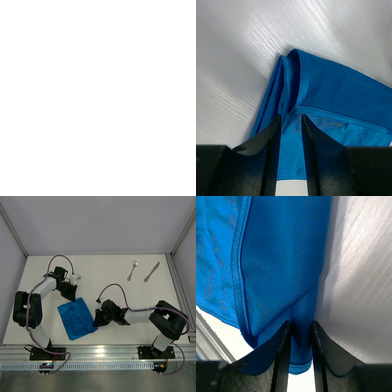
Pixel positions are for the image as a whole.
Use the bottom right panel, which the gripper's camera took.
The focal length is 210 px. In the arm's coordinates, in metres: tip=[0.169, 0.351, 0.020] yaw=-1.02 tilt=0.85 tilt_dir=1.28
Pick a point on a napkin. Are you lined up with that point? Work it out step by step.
Napkin: pixel (276, 241)
Spot straight below the gripper: (300, 325)
Gap right in the picture ~ -0.017 m
Gap up in the picture ~ 0.057 m
Picture right, in the arm's axes = (cos(yaw), sin(yaw)) = (cos(-1.02), sin(-1.02)) = (0.523, -0.852)
Picture up, in the arm's axes = (-sin(yaw), cos(yaw)) = (0.852, 0.523)
Move = gap right * picture right + gap up * picture up = -0.017 * (0.523, -0.852) + 0.057 * (0.852, 0.523) = (0.040, 0.044) m
New position = tip + move = (0.169, 0.351) + (0.040, 0.044) = (0.209, 0.395) m
Length of the move = sqrt(0.040**2 + 0.044**2) = 0.059 m
Lined up (within 0.02 m)? 0.059 >= 0.02, so no
